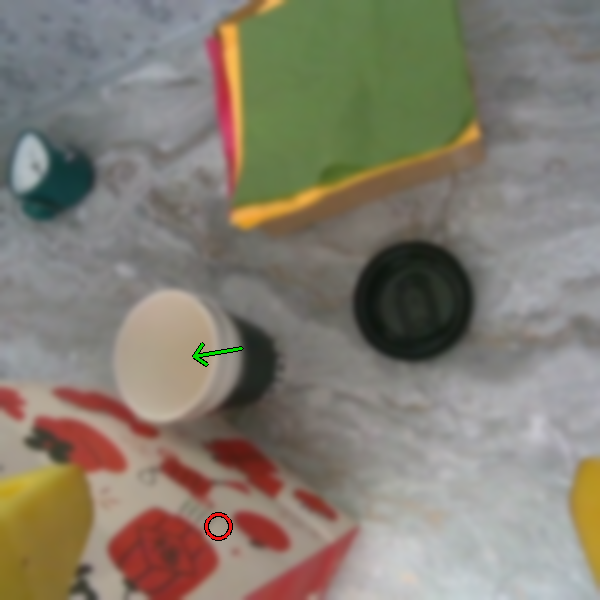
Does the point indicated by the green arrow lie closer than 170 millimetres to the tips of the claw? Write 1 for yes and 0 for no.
0
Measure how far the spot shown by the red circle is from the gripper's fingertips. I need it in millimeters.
206 millimetres.
